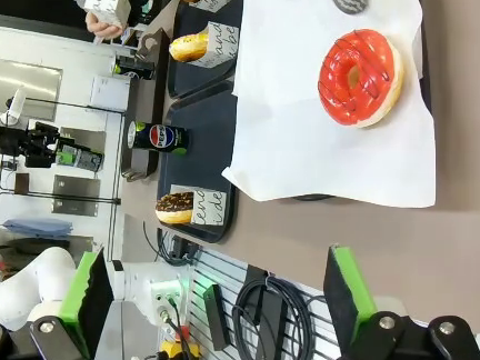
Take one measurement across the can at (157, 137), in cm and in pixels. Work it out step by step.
True span ≈ 11.9 cm
Endpoints: (127, 134), (188, 141)
Span in pixels = √((188 − 127)² + (141 − 134)²) = 61 px
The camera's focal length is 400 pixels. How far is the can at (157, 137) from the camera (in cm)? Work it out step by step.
Depth = focal length × true span / span in pixels = 400 × 11.9 / 61 = 78.0 cm
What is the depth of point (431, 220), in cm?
29.4
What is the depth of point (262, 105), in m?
0.494
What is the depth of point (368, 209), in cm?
36.3
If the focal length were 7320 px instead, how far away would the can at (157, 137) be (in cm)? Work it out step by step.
Depth = focal length × true span / span in pixels = 7320 × 11.9 / 61 = 1428.0 cm
